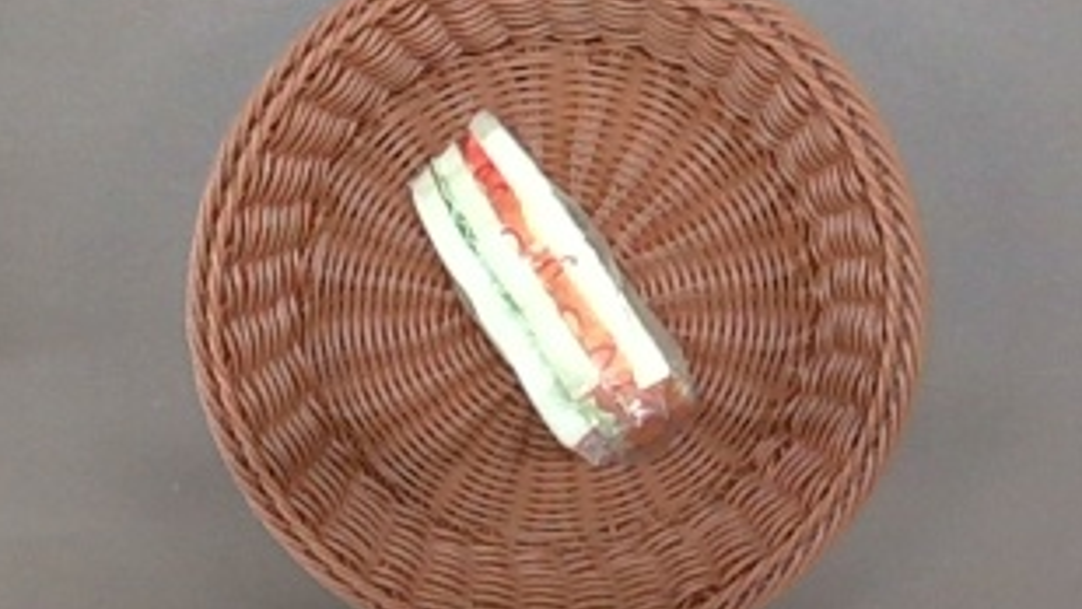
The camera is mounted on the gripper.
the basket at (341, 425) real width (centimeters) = 29.2
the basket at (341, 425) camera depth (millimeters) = 595
